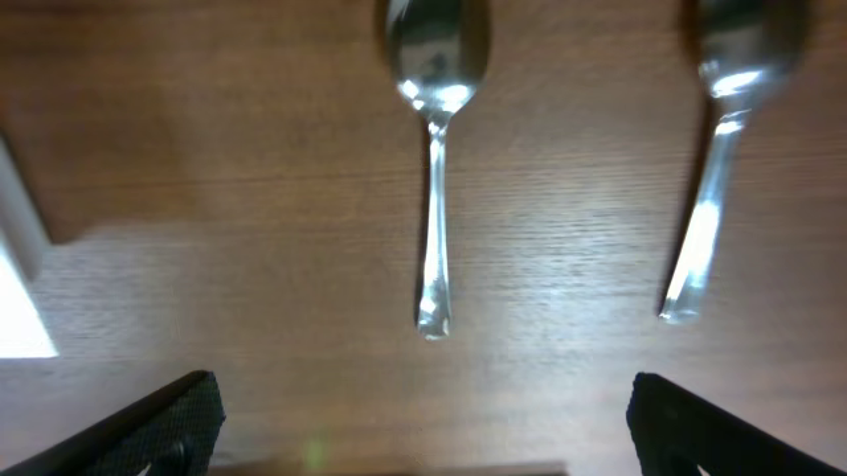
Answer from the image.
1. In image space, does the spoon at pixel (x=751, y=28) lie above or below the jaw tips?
above
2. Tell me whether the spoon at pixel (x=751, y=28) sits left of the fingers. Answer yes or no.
no
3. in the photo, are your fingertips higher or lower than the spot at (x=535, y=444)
higher
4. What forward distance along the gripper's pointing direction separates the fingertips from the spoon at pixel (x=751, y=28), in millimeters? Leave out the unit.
118
